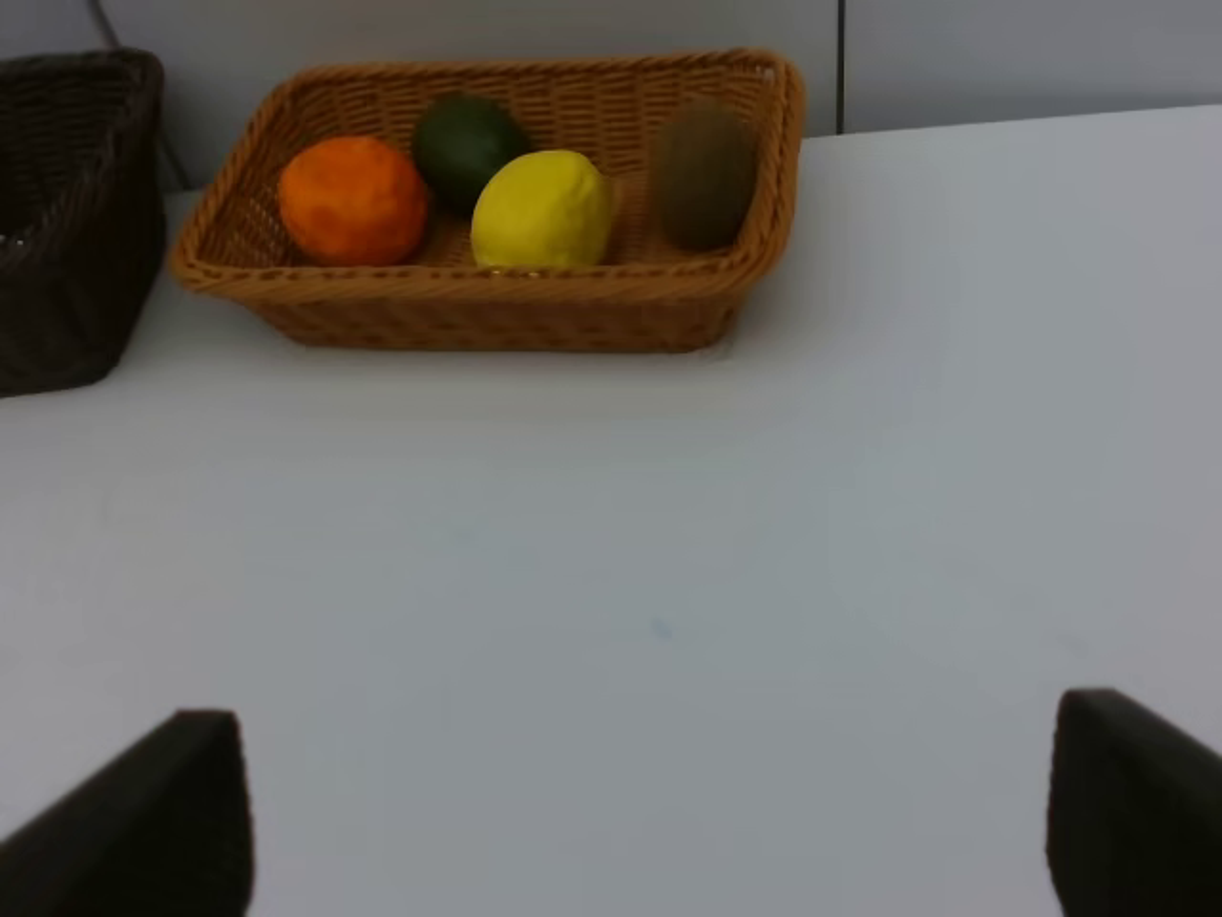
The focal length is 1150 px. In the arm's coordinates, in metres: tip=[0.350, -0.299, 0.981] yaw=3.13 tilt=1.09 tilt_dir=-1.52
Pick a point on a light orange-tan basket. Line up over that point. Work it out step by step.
Light orange-tan basket: pixel (659, 297)
Where the gripper would land: below the picture
Offset right in the picture ≈ -0.009 m
Offset up in the picture ≈ 0.315 m
Picture right, in the arm's axes = (cos(yaw), sin(yaw)) = (cos(3.13), sin(3.13)) = (-1.000, 0.012)
Picture up, in the arm's axes = (-sin(yaw), cos(yaw)) = (-0.012, -1.000)
Move = offset right × picture right + offset up × picture up = -0.009 × (-1.000, 0.012) + 0.315 × (-0.012, -1.000) = (0.005, -0.315) m
New position = tip + move = (0.350, -0.299) + (0.005, -0.315) = (0.355, -0.614) m
Distance to move = √(0.005² + (-0.315)²) = 0.315 m
Lined up to begin with (within 0.02 m)? 0.315 ≥ 0.02, so no
